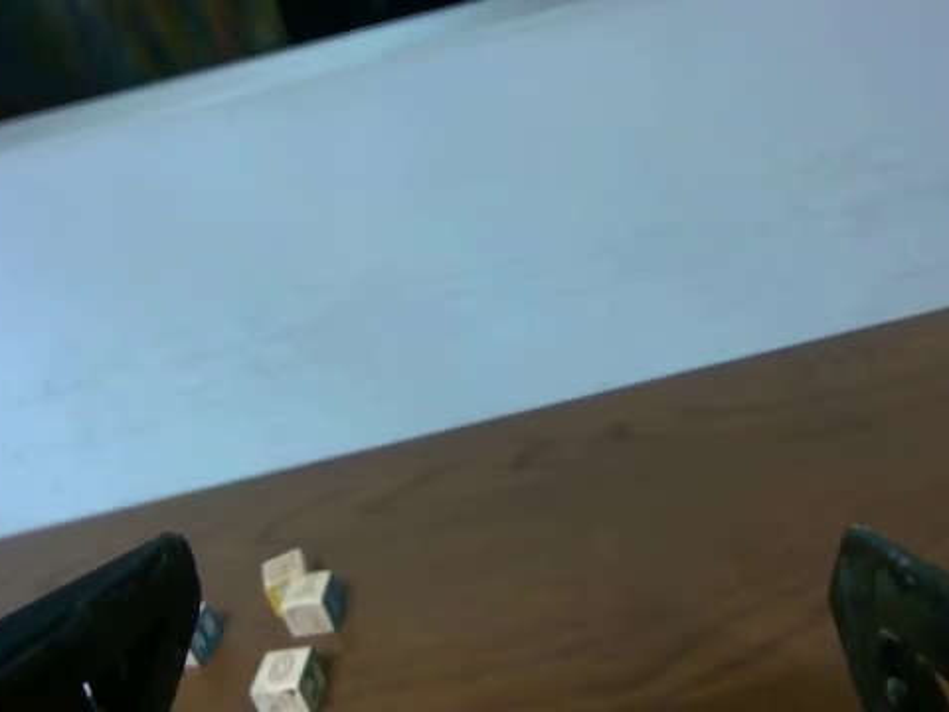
Question: Determine the left-right offset of the block at (x=313, y=604) from the fingertips. Measure in m.
Answer: Looks like 0.130 m left.

Question: My hand camera: how far up or down to the block at (x=313, y=604) from my aim, in m?
Answer: Nudge it 0.263 m down.

